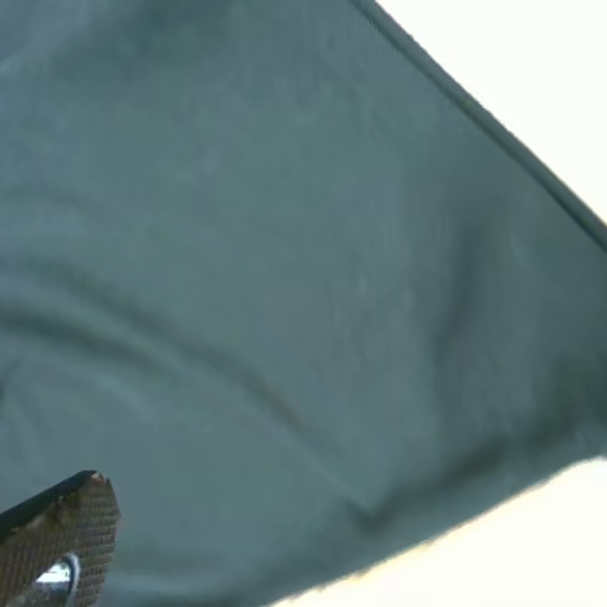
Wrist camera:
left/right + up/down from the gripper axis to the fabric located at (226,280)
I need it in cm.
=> 6.3 centimetres left, 2.0 centimetres down
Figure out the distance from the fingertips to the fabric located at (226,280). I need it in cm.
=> 16.3 centimetres
